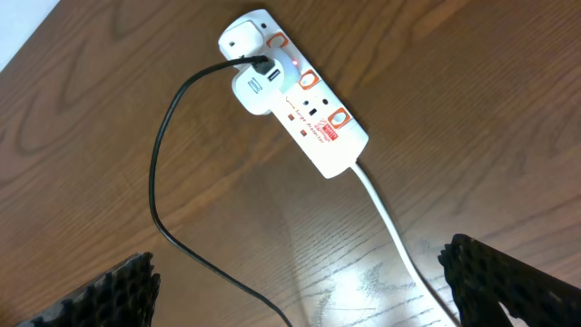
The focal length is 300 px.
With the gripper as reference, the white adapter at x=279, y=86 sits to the left.
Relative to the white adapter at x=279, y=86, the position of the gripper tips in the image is lower.
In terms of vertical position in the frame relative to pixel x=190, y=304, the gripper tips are further up.
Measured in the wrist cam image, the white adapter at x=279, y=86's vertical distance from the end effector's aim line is 0.017 meters up.
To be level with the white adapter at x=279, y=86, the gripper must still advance 0.230 meters.
